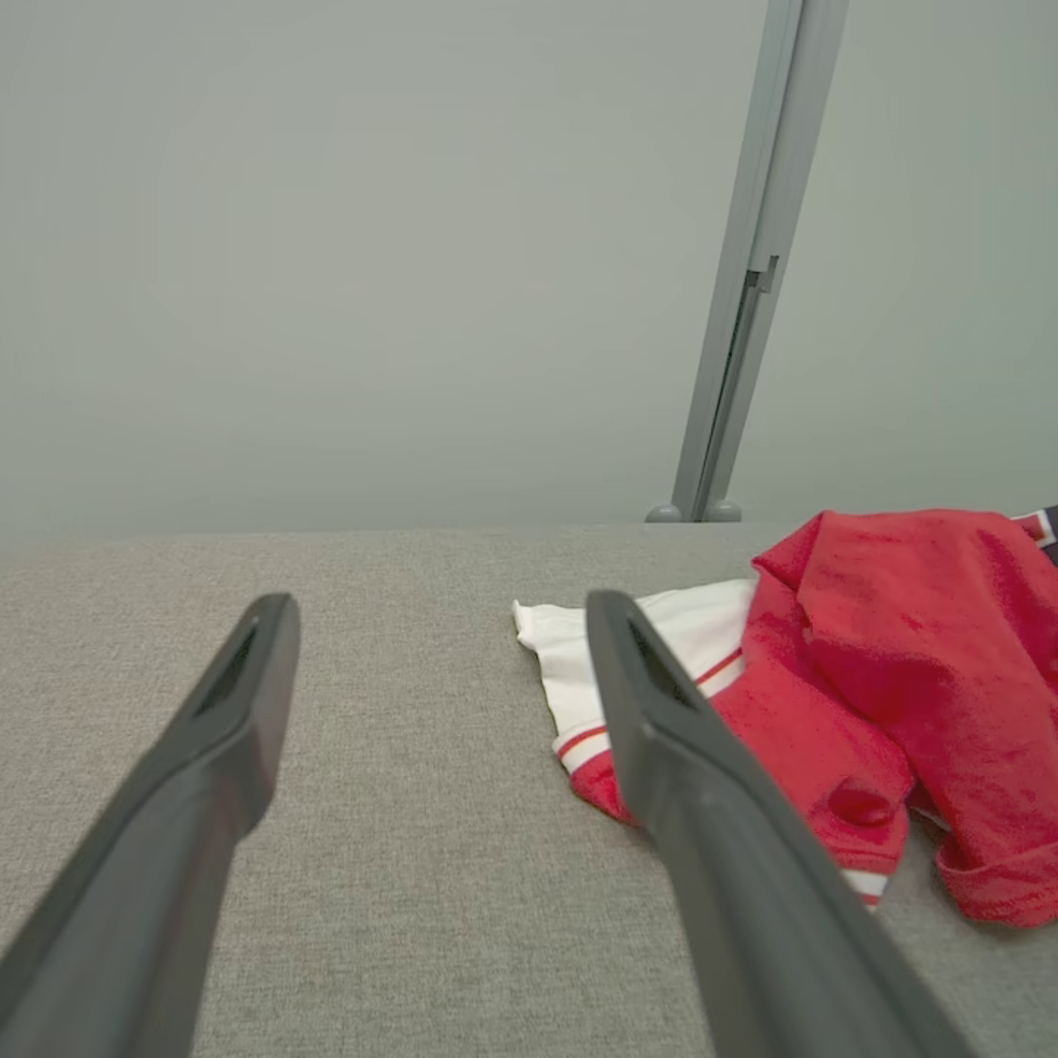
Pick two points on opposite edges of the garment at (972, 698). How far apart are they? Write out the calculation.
Actual size ≈ 15.0 cm
Edges: (960, 511), (987, 919)
Apparent size = √((987 − 960)² + (919 − 511)²) = 409 px
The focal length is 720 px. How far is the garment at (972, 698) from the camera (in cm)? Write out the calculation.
Distance from the camera = focal length × actual size ÷ apparent size = 720 × 15.0 ÷ 409 = 26.4 cm
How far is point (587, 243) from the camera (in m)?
0.661
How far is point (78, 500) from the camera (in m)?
0.743
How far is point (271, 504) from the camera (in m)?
0.768
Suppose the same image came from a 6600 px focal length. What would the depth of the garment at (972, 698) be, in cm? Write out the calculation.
Distance from the camera = focal length × actual size ÷ apparent size = 6600 × 15.0 ÷ 409 = 242.1 cm
